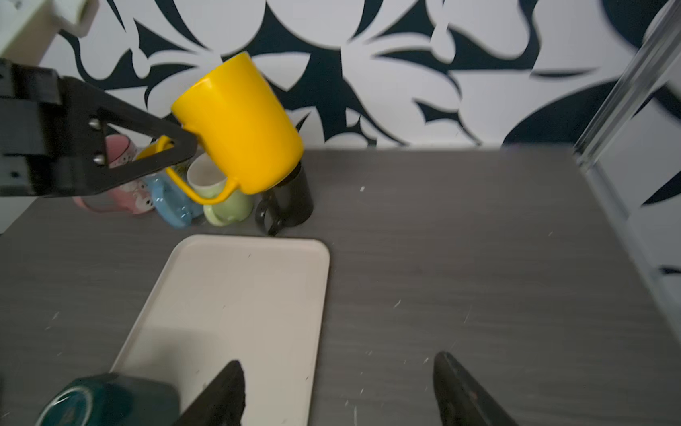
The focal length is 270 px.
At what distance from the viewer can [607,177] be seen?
20.11 inches

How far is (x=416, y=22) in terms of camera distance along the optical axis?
43.4cm

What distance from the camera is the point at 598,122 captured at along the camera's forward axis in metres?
0.502

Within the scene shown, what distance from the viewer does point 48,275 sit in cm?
46.9

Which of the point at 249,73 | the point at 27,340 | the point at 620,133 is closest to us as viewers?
the point at 249,73

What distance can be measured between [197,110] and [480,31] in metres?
0.448

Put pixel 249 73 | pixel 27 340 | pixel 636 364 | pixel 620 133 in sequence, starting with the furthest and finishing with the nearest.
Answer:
1. pixel 620 133
2. pixel 27 340
3. pixel 636 364
4. pixel 249 73

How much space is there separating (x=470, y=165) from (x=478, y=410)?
520mm

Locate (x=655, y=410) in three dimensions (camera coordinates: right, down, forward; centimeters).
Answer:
(33.6, 19.6, 29.0)

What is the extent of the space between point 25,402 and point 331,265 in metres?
0.437

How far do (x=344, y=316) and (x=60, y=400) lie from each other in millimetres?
294

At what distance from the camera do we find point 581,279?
1.231 feet

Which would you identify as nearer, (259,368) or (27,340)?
(259,368)

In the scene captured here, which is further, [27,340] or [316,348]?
[27,340]

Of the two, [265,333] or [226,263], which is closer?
[265,333]

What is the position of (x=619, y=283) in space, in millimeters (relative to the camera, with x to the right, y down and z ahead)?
(379, 90, 368)

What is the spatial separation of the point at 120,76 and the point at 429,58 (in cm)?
62.3

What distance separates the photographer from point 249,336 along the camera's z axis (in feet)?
1.225

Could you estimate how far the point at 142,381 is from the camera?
0.299m

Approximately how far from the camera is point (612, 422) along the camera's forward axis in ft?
0.945

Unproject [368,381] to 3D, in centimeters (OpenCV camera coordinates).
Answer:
(3.4, 19.2, 33.1)

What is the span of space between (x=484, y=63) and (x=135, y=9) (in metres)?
0.611

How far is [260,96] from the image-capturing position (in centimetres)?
22.8
